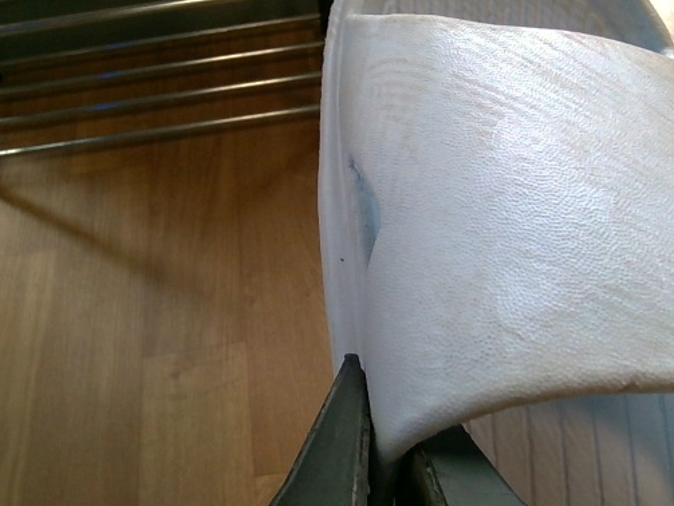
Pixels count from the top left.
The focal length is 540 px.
<question>I want the one farther from the camera, the point at (x=606, y=193) or the point at (x=200, y=474).</question>
<answer>the point at (x=200, y=474)</answer>
<question>I want the one farther from the camera, the point at (x=46, y=331) or the held slide at (x=551, y=208).</question>
<answer>the point at (x=46, y=331)</answer>
<question>I want the one farther from the camera, the point at (x=433, y=63) or the point at (x=130, y=109).</question>
<answer>the point at (x=130, y=109)</answer>
